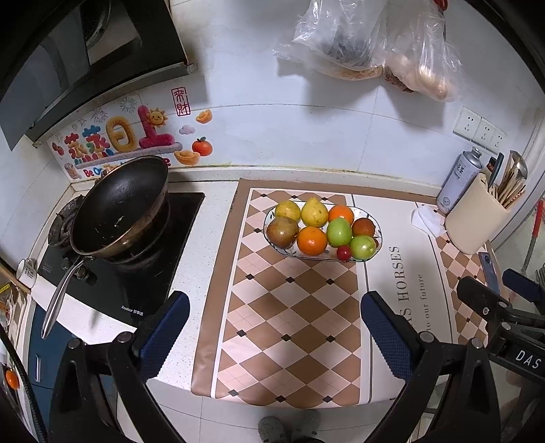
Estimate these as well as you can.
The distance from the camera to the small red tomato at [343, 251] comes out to 39.2 cm.
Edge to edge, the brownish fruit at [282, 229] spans 5.8 cm.
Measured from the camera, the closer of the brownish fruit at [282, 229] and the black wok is the brownish fruit.
